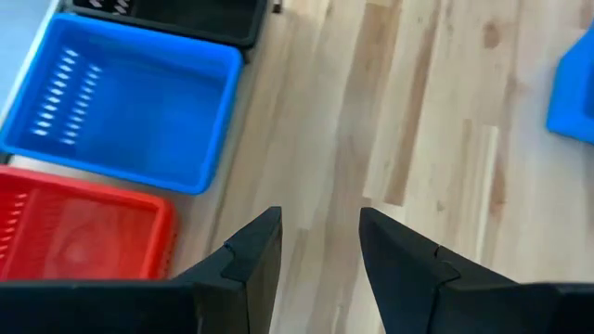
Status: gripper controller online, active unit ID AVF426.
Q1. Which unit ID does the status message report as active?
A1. AVF426

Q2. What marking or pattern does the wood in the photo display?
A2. The wood shows light and darker brown planks with visible grain and a few knots.

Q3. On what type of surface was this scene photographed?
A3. A wooden tabletop or floor-like surface

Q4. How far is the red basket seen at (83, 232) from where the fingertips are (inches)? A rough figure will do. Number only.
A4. 11

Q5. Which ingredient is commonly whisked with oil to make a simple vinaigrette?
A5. Vinegar

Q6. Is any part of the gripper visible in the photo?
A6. Yes, its black jaws.

